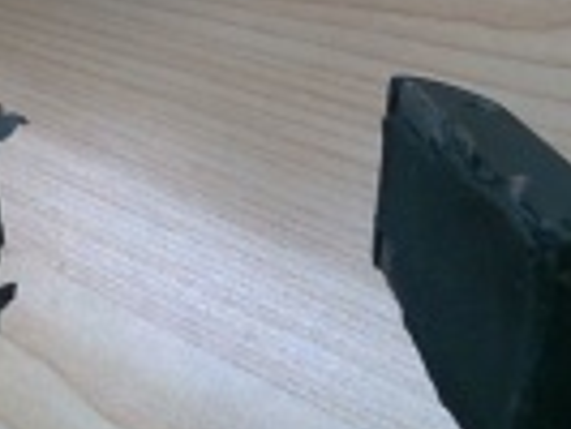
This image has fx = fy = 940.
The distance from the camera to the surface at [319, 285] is 18.0 centimeters.
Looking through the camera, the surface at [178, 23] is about 21.6 centimeters away.
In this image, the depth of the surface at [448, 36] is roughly 20.0 centimeters.
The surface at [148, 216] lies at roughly 19.3 centimeters from the camera.
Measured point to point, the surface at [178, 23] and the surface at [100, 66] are 2.1 centimeters apart.
